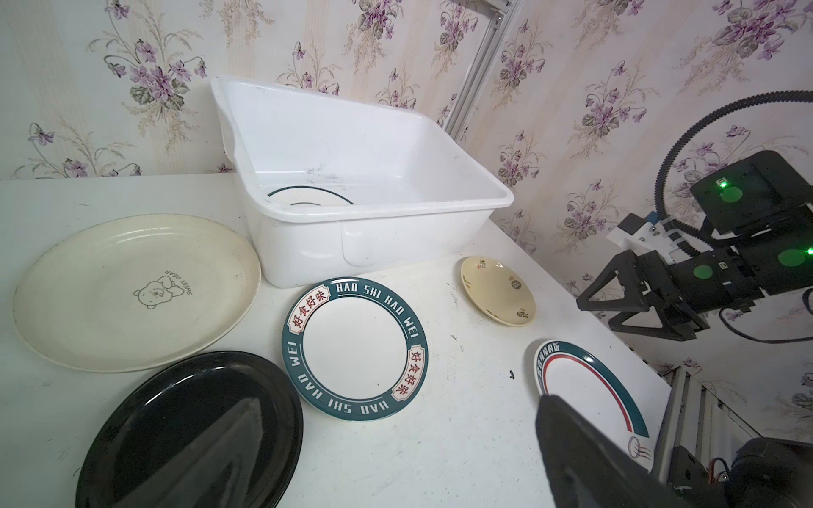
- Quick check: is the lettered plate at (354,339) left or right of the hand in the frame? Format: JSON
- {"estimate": "left"}
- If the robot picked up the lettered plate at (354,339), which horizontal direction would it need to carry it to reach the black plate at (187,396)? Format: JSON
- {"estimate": "left"}
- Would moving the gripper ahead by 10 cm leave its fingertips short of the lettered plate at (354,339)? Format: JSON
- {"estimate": true}
